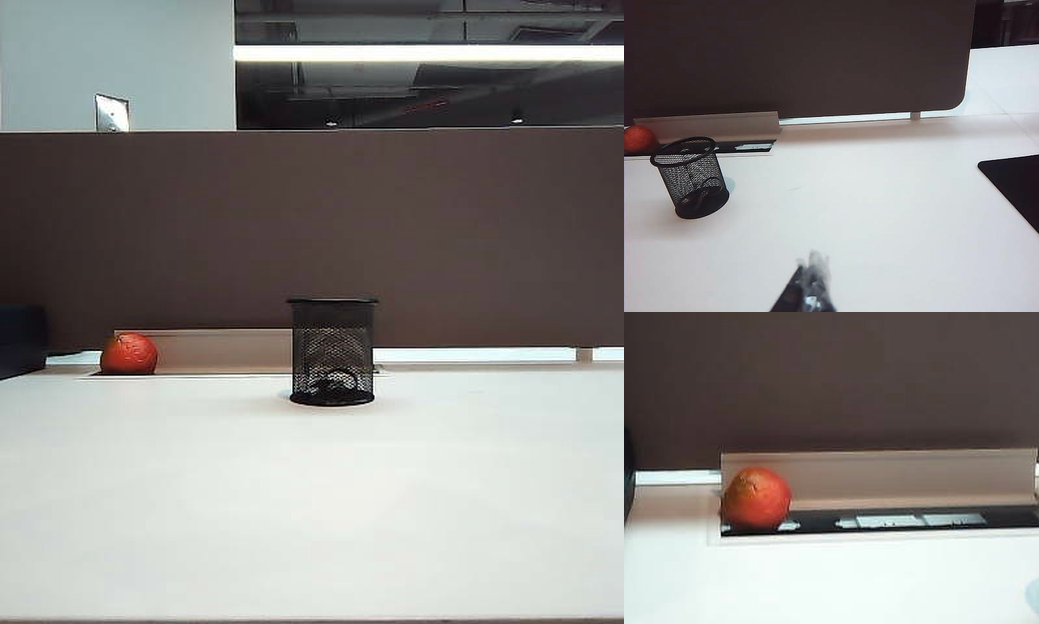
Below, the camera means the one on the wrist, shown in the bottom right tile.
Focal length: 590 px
> Is the spot at (853, 454) more than 34 cm from where the picture was taken?
Yes
> How far is the spot at (937, 569) from where the picture was taken?
About 55.3 cm from the camera.
> Quick check: how far is the spot at (853, 454) from the spot at (919, 429)?
Looks like 9.2 cm.
> Can you tell how far the spot at (702, 378) is from the camera?
Roughly 64.9 cm.
> Range to the spot at (919, 429)?
Depth: 71.6 cm.
